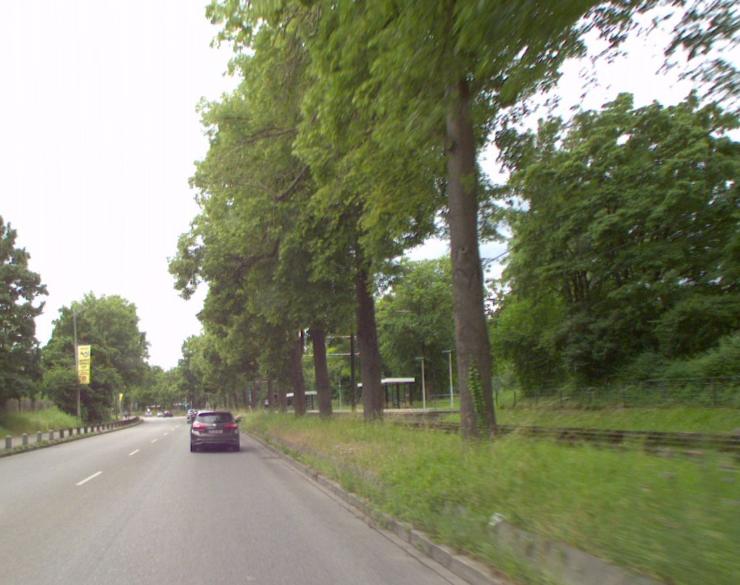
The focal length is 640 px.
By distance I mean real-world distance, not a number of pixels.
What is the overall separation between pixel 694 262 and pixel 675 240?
123 cm

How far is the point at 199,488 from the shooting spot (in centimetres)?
1138

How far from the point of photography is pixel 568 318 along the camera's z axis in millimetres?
36814

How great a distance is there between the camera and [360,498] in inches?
376

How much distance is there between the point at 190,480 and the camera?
12.6 metres

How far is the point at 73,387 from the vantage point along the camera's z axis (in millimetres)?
54057

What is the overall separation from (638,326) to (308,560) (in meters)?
29.6

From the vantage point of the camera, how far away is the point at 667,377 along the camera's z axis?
29909mm

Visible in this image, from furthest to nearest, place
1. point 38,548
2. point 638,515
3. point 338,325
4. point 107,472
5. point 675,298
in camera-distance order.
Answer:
point 675,298
point 338,325
point 107,472
point 38,548
point 638,515

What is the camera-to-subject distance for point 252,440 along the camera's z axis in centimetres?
2897

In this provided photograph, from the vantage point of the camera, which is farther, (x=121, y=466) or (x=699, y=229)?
(x=699, y=229)

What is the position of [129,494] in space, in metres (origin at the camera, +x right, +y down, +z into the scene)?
(-4.16, 3.42, 10.35)

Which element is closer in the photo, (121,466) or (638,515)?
(638,515)

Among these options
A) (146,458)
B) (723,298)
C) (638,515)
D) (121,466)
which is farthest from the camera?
(723,298)

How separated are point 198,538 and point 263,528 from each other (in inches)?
37.9

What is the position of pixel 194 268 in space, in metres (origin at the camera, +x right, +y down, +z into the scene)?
(-5.10, -0.75, 18.38)

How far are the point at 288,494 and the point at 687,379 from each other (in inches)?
878

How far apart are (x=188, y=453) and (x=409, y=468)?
12.6 meters

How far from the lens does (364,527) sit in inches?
314

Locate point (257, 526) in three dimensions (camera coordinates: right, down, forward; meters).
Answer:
(-1.42, 2.93, 7.90)

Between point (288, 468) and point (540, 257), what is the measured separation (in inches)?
997

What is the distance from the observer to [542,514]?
5963 millimetres

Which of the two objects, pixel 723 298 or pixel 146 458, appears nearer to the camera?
pixel 146 458
